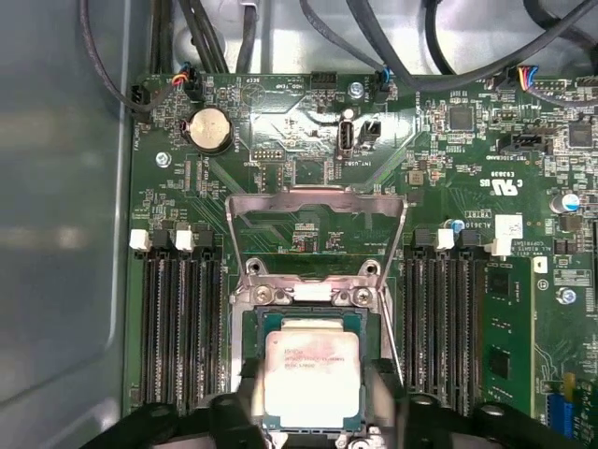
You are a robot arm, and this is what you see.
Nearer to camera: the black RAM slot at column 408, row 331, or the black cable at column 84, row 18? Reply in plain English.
The black cable, it seems.
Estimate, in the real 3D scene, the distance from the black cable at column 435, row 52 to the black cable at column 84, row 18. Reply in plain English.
Estimated: 0.160 metres.
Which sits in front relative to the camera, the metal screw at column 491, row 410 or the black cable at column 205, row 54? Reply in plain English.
Looks like the metal screw.
